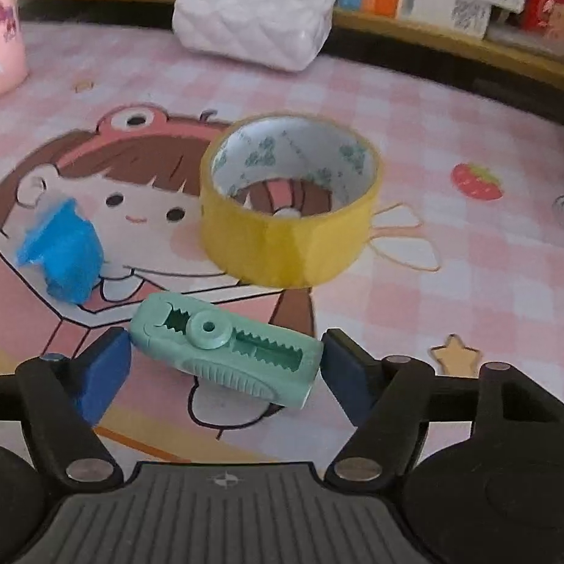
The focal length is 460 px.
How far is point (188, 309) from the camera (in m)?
0.139
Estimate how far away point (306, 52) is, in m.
0.332
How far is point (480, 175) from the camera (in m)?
0.267
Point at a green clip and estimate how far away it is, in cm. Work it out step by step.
Location: (227, 349)
Endpoints: (212, 382), (236, 313)
Size in pixels = √((236 - 212)² + (382 - 313)²) = 73 px
Physical size ≈ 2.2 cm
Depth = focal length × physical size / size in pixels = 460 × 2.2 / 73 = 13.9 cm
